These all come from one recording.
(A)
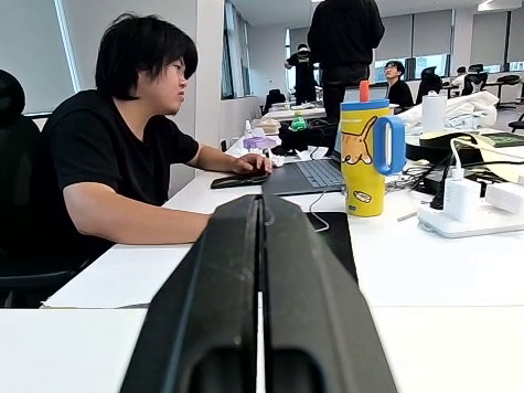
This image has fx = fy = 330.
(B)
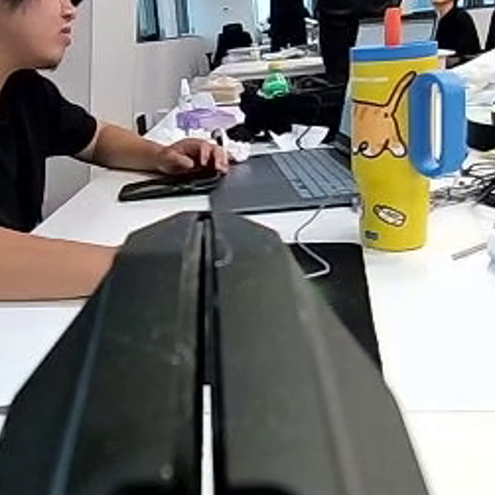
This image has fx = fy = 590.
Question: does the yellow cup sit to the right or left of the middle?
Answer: right

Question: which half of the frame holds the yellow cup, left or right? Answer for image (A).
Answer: right

